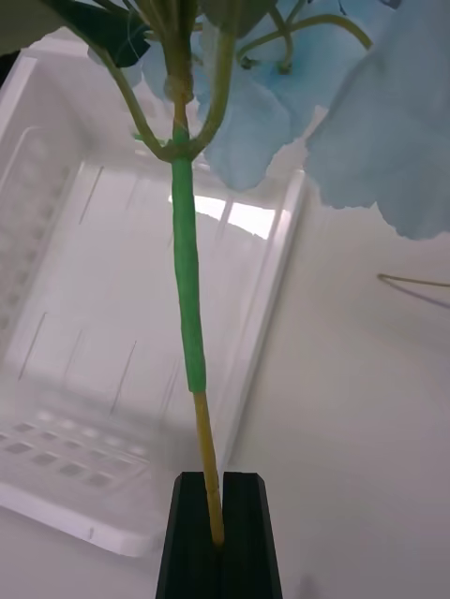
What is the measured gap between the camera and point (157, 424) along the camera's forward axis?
1.172ft

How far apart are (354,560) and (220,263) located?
0.301 metres

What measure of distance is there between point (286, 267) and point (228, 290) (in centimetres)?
6.5

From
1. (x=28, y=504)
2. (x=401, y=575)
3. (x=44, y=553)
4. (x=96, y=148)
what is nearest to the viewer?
(x=28, y=504)

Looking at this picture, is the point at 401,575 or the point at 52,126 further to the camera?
the point at 52,126

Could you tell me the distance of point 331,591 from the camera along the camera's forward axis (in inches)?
12.55

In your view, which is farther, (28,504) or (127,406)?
(127,406)

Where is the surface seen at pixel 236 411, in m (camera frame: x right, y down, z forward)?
(0.012, 0.098, 0.323)

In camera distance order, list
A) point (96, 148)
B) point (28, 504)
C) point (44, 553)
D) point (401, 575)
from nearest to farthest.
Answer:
point (28, 504)
point (401, 575)
point (44, 553)
point (96, 148)

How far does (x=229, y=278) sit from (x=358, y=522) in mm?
257

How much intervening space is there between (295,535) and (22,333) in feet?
1.112

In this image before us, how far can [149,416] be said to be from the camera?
1.180 ft

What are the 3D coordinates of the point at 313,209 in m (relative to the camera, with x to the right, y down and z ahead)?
(0.097, -0.097, 0.392)

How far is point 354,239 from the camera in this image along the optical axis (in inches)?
14.96

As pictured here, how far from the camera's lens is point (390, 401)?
0.344 m

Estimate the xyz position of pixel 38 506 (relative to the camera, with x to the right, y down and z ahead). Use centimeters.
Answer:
(-12.3, 13.9, 24.3)

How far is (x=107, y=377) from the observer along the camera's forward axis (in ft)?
1.222

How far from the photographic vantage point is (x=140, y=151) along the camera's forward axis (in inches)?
16.26

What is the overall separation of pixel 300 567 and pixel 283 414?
0.438 feet

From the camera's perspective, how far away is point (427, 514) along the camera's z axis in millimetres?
322

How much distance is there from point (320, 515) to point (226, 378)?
0.149 m

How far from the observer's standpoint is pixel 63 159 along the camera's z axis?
39.9cm

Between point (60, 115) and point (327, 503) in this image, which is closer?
point (327, 503)
